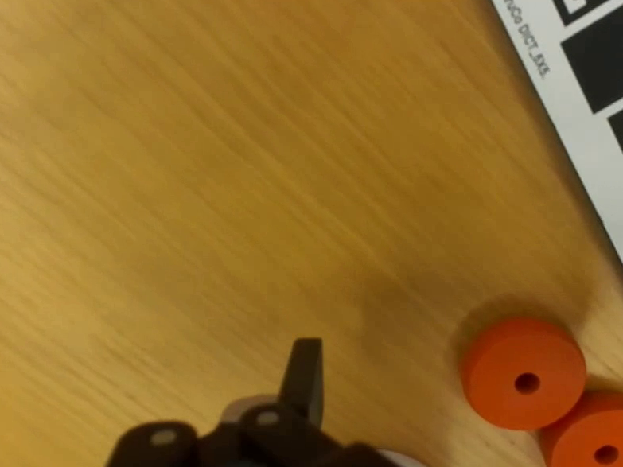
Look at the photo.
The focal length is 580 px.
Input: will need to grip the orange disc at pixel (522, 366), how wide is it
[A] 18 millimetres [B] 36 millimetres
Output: B
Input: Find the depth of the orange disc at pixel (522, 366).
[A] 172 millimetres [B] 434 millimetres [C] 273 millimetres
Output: A
